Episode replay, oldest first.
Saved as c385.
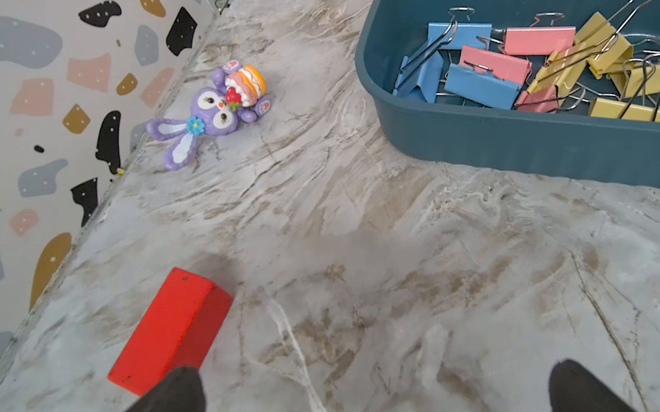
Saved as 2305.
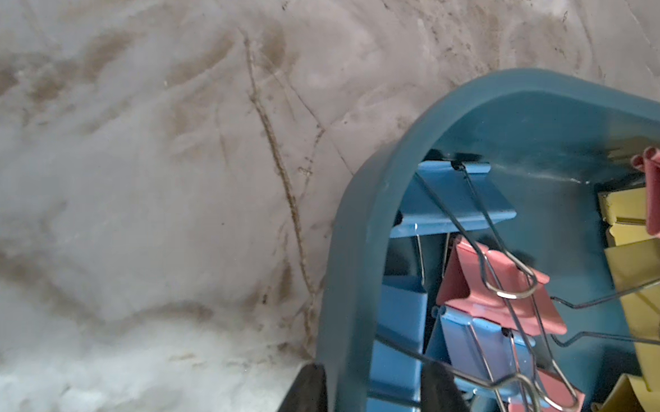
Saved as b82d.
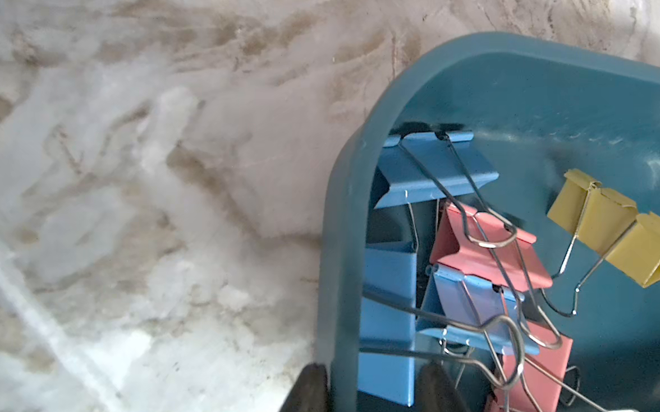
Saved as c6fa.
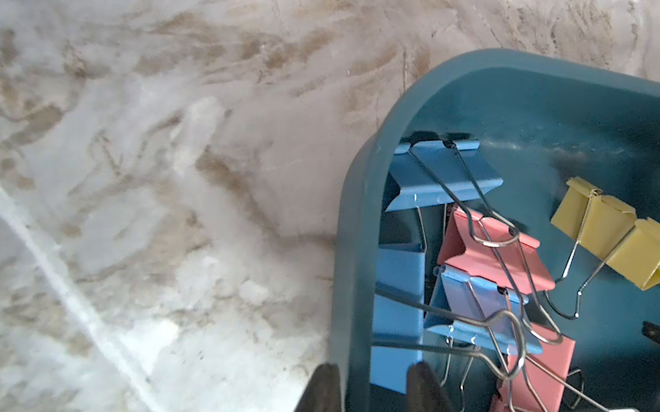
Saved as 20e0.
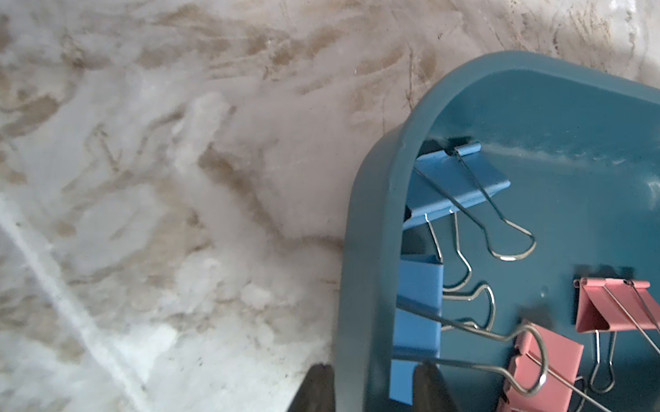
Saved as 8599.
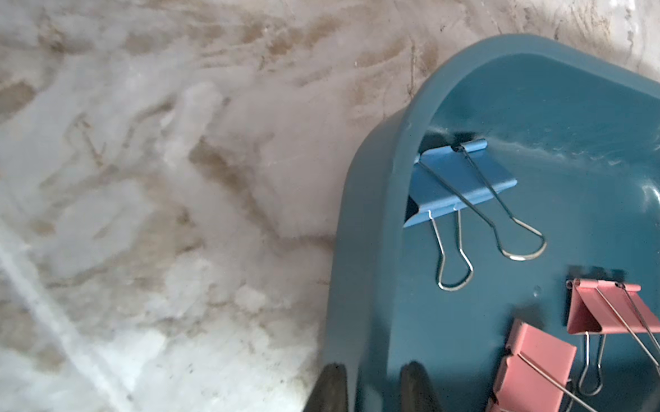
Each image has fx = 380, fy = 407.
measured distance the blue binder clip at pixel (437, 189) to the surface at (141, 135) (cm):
10.5
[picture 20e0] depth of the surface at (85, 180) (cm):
13.6
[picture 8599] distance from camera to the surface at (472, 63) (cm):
9.6
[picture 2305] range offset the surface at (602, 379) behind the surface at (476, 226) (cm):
3.5
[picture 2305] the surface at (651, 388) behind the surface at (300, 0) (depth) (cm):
2.9
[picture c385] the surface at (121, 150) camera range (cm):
38.8
